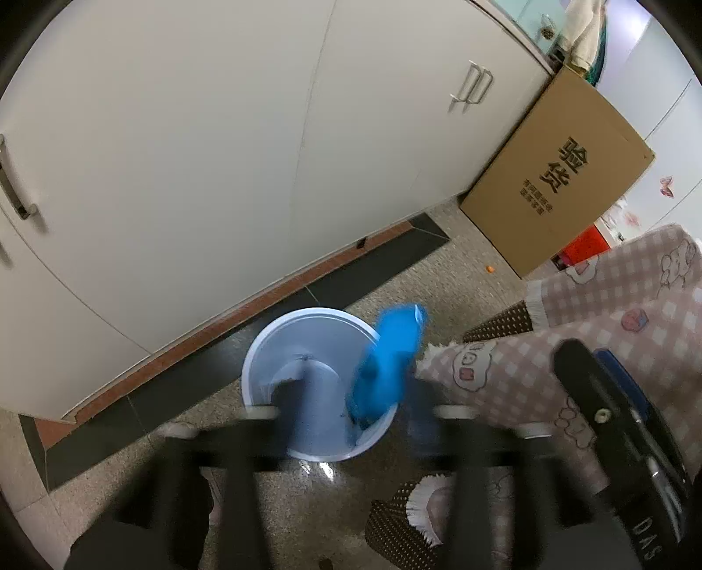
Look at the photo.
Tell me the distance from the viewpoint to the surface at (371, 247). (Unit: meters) That's 0.863 m.
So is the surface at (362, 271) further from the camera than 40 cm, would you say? yep
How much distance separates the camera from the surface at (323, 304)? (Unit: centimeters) Looks like 73.4 cm.
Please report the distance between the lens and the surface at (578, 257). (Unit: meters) Close to 1.017 m.
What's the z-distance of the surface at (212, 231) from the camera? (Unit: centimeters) About 35.3 cm.
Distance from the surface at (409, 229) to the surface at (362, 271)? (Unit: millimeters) About 276 mm apart.
